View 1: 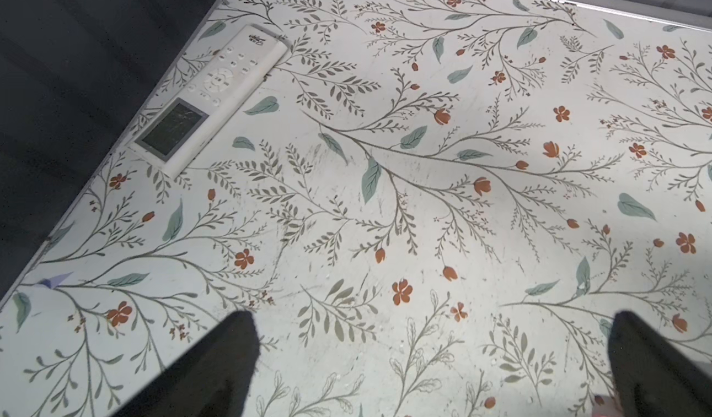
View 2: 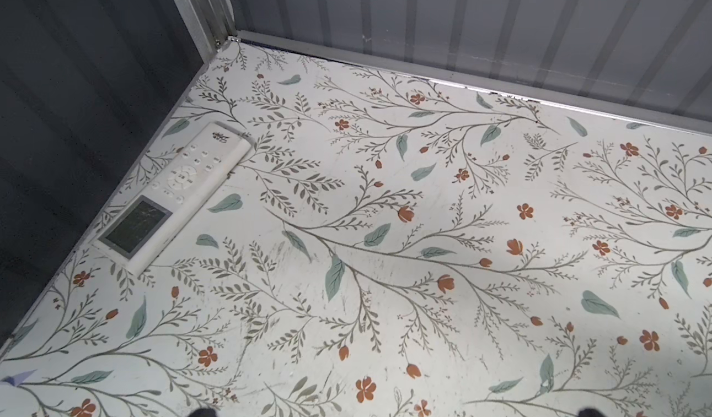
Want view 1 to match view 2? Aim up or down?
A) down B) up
B)

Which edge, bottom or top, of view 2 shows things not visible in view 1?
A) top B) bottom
A)

